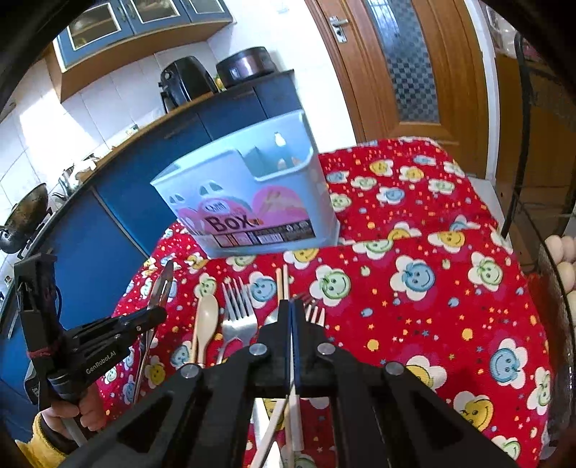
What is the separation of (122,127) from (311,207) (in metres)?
1.216

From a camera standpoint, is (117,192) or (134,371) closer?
(134,371)

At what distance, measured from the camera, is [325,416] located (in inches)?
4.72

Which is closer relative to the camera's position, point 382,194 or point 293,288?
point 293,288

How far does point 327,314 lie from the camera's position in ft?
0.590

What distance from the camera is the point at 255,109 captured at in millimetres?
903

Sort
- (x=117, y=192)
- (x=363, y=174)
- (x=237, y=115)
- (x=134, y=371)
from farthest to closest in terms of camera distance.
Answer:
(x=237, y=115) > (x=117, y=192) > (x=363, y=174) > (x=134, y=371)

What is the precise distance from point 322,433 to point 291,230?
0.602 feet

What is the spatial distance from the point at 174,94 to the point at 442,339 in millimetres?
1208

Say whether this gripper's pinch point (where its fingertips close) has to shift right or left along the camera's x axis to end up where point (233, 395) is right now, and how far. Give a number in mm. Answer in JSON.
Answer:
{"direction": "left", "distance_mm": 18}

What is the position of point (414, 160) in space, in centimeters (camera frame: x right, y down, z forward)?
(19.9, -14.1, 28.7)

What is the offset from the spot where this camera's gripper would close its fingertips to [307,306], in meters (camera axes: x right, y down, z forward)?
(0.015, 0.014, 0.063)

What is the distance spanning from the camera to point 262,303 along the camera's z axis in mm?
213

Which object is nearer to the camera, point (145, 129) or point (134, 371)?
point (134, 371)

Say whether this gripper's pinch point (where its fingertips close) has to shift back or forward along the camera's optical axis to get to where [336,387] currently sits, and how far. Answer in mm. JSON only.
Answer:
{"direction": "back", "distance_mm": 70}

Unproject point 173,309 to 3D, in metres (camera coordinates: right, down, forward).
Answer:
(-0.152, 0.078, 0.256)

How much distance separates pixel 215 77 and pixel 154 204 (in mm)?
1178

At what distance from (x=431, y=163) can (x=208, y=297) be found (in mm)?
358

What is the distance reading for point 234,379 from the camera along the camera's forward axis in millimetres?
61

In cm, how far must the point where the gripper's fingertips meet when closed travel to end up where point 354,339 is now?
6.4

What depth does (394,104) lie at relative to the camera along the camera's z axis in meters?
0.947

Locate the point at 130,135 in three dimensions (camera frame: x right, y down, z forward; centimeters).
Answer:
(-79.3, -57.6, 78.2)

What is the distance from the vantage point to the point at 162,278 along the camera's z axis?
0.701 ft

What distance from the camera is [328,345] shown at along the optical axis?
7.9 cm

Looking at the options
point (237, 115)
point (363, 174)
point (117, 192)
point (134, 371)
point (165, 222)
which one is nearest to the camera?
point (134, 371)

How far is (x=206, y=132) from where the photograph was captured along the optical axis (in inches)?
28.28

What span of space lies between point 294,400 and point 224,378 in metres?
0.103
